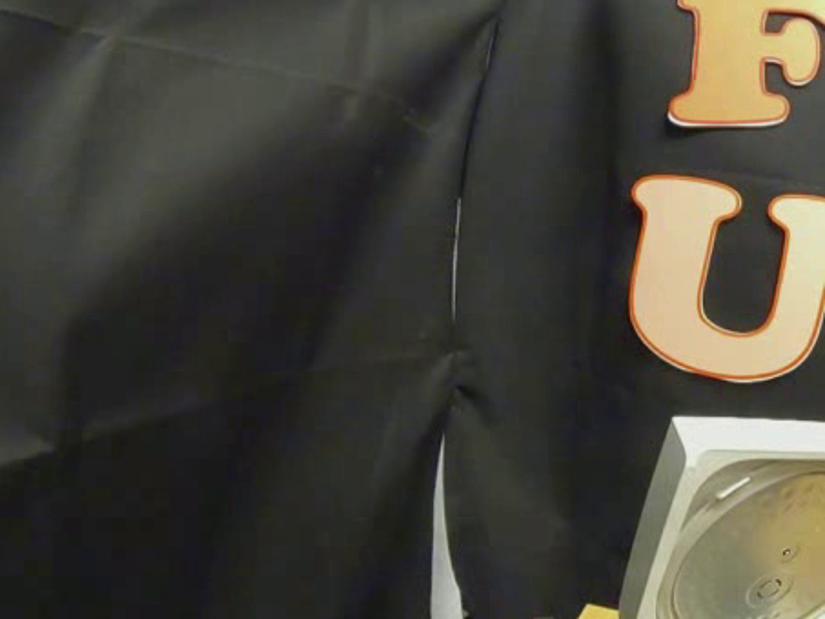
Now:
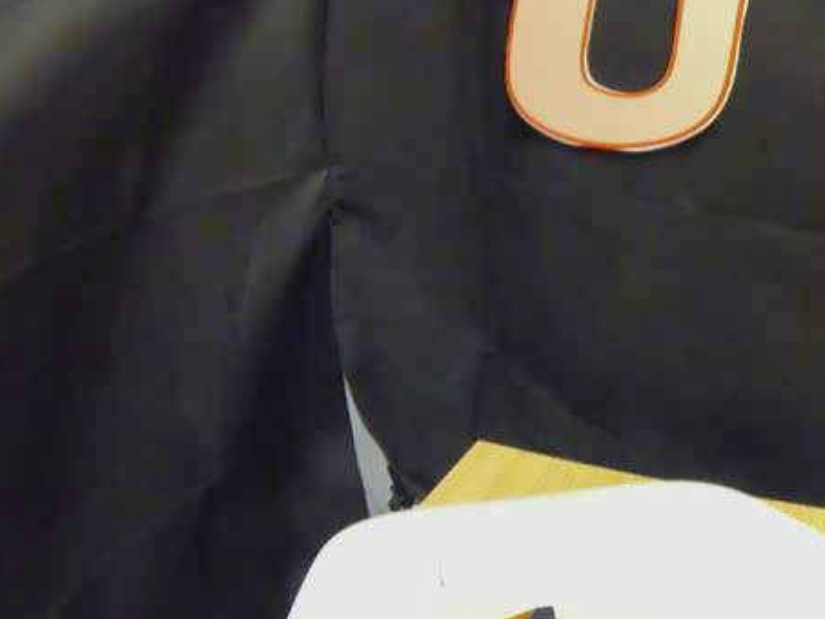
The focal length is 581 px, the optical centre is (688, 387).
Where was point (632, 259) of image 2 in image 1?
hidden
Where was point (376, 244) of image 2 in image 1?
[486, 429]
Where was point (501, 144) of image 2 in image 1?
[615, 358]
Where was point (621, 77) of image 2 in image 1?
[730, 317]
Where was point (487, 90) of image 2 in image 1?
[602, 303]
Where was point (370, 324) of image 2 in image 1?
[472, 493]
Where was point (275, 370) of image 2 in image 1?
[389, 525]
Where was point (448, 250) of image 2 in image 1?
[558, 439]
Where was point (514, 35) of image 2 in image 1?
[640, 263]
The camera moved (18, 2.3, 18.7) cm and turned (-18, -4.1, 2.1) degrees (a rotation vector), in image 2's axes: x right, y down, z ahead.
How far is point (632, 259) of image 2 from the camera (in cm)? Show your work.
Same point in image 1: hidden, so can't triangulate
Estimated depth: about 64.5 cm
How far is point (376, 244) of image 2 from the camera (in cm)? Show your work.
Same point in image 1: (486, 429)
Lens distortion: too large to triangulate
Estimated depth: about 71.4 cm
